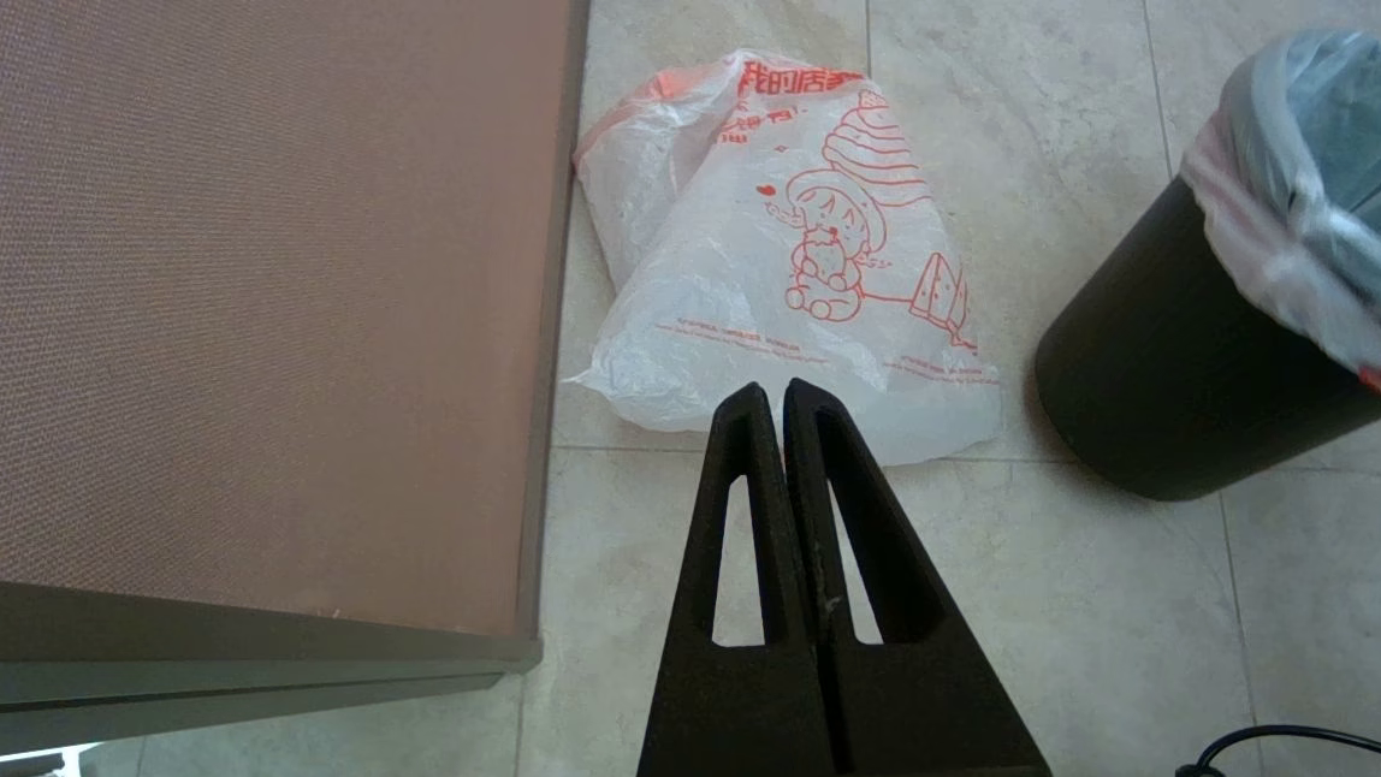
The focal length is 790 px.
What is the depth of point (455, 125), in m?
0.435
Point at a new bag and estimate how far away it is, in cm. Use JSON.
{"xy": [786, 264], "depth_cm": 61.8}
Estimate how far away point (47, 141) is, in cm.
18.0
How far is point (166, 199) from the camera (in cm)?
21.4
